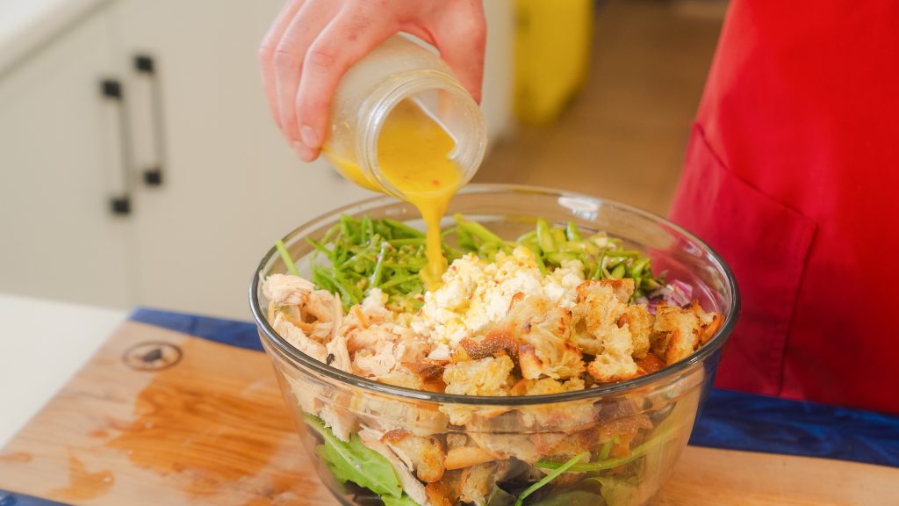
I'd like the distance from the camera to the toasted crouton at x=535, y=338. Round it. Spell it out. sixty-seven centimetres
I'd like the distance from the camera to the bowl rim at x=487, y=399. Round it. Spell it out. sixty-four centimetres
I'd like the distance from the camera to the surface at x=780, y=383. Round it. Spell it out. ninety-eight centimetres
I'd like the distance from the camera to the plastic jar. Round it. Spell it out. seventy-seven centimetres
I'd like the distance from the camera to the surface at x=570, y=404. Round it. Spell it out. sixty-five centimetres
